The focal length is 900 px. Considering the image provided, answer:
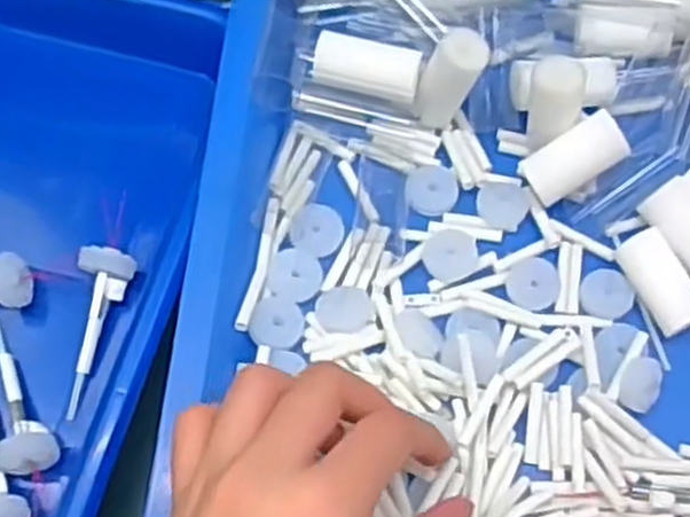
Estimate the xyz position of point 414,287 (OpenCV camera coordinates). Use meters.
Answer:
(0.028, 0.012, 0.359)

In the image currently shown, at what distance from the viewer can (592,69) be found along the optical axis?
1.234ft

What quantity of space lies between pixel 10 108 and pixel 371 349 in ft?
0.840

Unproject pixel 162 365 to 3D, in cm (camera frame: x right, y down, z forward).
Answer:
(-6.4, 3.9, 32.6)

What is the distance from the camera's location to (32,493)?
1.078 feet

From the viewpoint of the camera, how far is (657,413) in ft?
1.100

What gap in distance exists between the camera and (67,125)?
0.504 m

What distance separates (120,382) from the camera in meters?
0.326

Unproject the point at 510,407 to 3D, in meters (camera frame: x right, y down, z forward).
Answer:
(0.063, 0.057, 0.334)

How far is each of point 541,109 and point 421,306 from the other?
0.093 m

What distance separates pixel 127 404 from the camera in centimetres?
32.3

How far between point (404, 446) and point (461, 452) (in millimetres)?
57

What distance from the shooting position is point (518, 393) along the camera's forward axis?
33.5cm

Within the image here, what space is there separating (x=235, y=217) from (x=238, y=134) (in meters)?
0.033

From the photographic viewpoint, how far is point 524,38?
0.405m

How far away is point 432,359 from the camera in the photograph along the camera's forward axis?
1.107ft

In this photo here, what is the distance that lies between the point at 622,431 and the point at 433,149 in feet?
0.461
